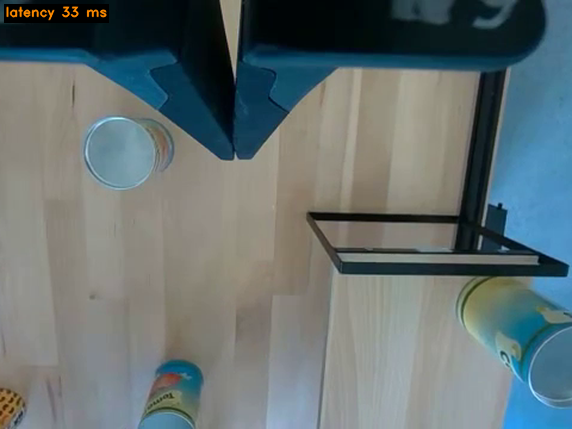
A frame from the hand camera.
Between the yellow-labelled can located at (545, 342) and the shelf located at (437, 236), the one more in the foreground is the yellow-labelled can.
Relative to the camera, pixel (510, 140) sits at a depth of 55 inches.
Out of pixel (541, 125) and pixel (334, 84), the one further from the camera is pixel (541, 125).
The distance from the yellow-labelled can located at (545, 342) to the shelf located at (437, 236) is 10 inches.
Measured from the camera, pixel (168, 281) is 19 inches away.
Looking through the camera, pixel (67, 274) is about 19 inches away.
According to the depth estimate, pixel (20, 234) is 18 inches from the camera.
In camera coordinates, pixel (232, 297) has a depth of 20 inches.
